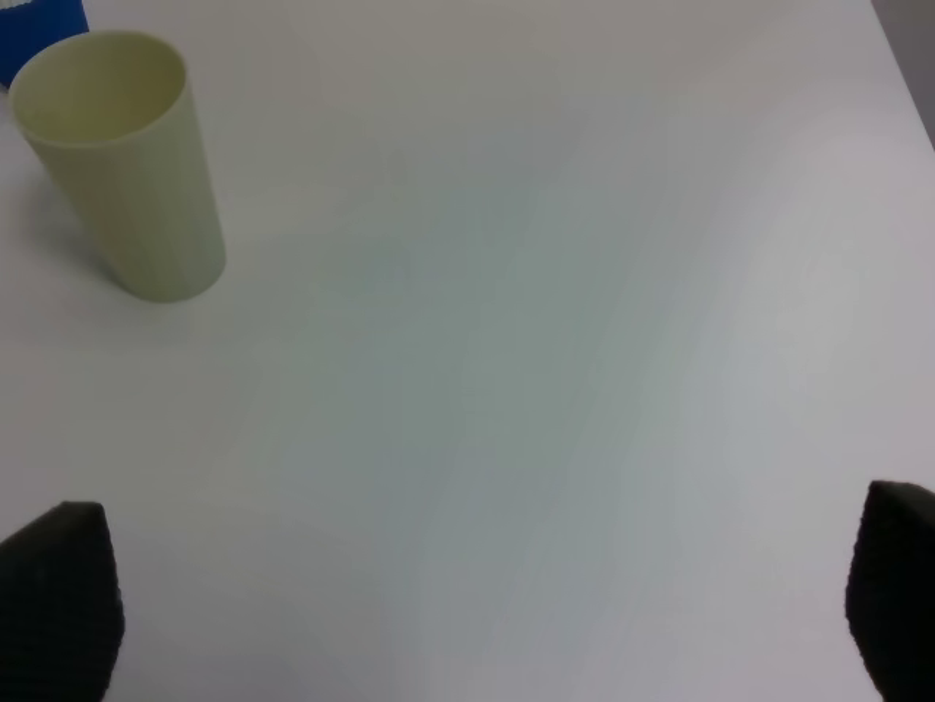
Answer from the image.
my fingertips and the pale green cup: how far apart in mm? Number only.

356

